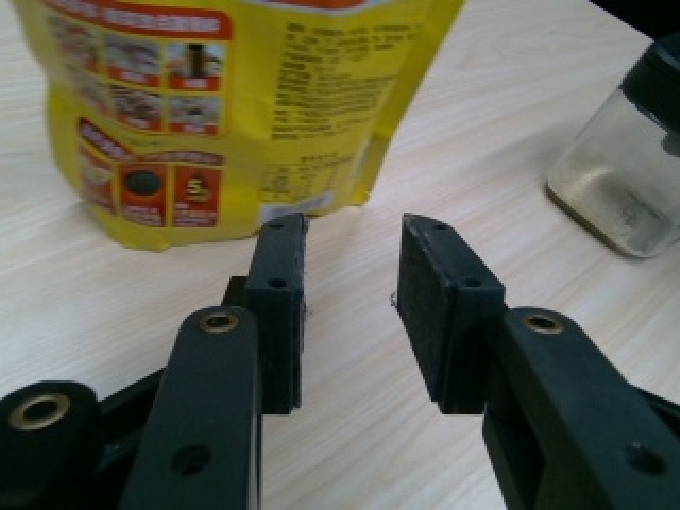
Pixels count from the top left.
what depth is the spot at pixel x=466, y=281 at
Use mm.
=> ~84 millimeters
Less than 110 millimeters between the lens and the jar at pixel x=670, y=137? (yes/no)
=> No
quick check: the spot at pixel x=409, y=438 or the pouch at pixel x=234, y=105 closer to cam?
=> The pouch at pixel x=234, y=105
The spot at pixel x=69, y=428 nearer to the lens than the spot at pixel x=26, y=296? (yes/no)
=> Yes
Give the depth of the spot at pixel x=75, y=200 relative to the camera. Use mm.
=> ~184 millimeters
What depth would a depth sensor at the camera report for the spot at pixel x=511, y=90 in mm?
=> ~344 millimeters
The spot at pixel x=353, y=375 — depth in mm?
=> ~170 millimeters
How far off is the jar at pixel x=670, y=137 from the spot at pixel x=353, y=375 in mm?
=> ~181 millimeters
